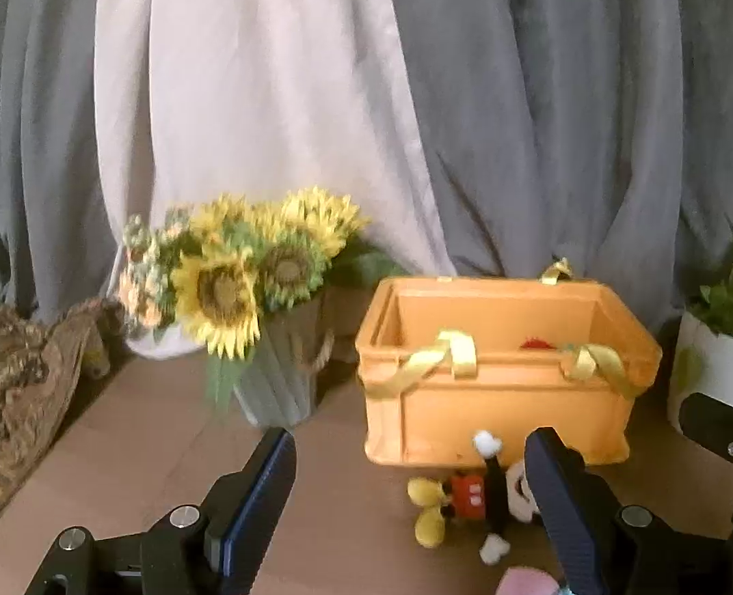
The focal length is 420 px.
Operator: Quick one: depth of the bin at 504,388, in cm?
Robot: 35.7 centimetres.
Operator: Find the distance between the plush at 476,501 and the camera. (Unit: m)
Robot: 0.323 metres.
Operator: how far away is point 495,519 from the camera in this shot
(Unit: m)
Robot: 0.318 metres.
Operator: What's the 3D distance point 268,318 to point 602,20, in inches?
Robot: 20.5 inches.
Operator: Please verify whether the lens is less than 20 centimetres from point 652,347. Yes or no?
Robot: No.
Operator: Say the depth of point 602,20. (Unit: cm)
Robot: 37.0 centimetres.
